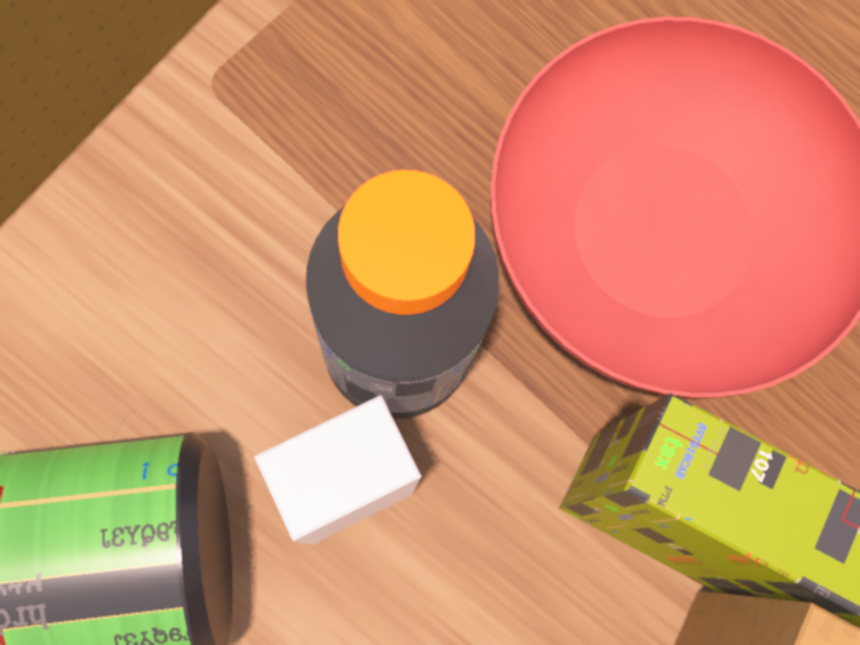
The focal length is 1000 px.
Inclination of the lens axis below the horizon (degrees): 76
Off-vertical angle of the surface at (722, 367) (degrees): 52
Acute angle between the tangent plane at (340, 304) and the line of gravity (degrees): 26
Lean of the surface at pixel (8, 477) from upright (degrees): 46
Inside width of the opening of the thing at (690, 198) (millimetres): 124
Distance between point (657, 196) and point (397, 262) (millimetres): 159
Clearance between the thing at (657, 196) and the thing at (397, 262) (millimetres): 12
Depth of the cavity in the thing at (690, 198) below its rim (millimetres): 31
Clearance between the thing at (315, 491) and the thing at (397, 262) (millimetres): 5
